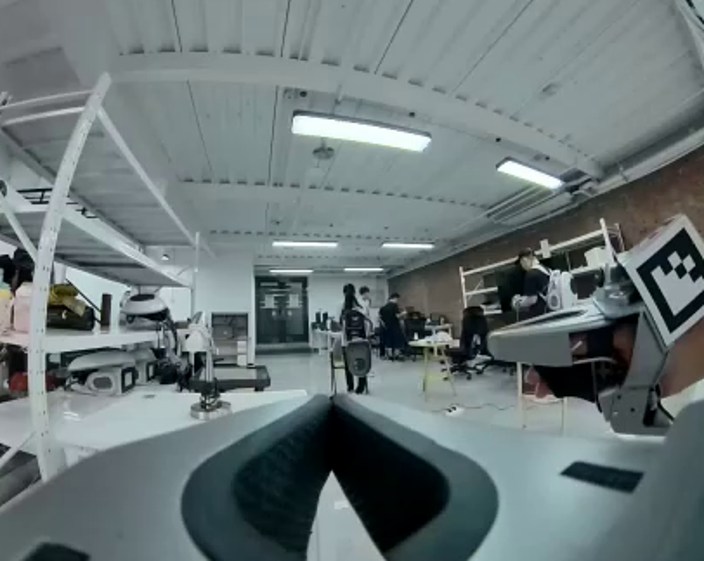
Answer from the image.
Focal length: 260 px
Which one is closer up, point (x=541, y=96) or point (x=382, y=238)?
point (x=541, y=96)
Next: depth of point (x=411, y=139) minus depth of point (x=170, y=61). Answer in m.
0.82 meters
Along the viewing direction, how far away is point (x=309, y=149)? Answer in m.
2.56 meters
